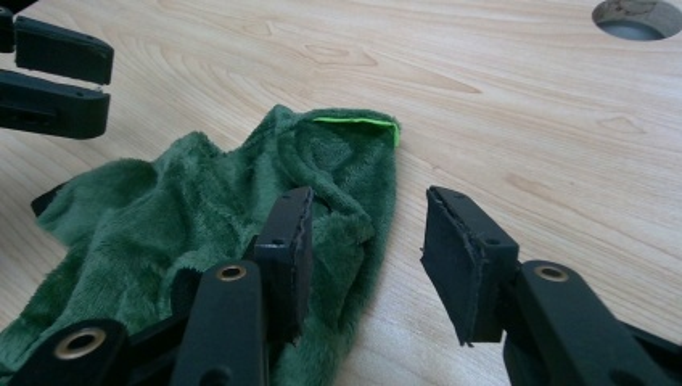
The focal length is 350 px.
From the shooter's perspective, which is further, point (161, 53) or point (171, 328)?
point (161, 53)

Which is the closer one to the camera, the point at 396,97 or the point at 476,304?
the point at 476,304

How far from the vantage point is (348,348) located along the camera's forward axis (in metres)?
0.141

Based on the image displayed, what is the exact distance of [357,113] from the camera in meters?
0.179

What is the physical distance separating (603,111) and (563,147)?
1.36 inches

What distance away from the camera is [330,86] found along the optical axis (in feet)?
0.771

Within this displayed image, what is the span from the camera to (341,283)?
0.415 feet

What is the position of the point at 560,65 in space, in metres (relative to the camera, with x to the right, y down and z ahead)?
(0.134, -0.078, 0.212)

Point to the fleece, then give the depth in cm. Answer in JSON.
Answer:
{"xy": [201, 200], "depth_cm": 17.6}

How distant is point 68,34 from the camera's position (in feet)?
0.581

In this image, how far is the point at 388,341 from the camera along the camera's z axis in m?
0.143

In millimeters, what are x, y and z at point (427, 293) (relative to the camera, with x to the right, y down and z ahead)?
(37, 44, 151)

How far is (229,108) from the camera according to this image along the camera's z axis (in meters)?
0.239

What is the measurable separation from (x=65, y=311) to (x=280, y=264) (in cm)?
12.5

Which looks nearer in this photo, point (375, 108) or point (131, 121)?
point (375, 108)

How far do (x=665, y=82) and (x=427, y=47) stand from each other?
5.31 inches

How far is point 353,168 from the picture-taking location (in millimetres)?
171

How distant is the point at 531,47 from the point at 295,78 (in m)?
0.157
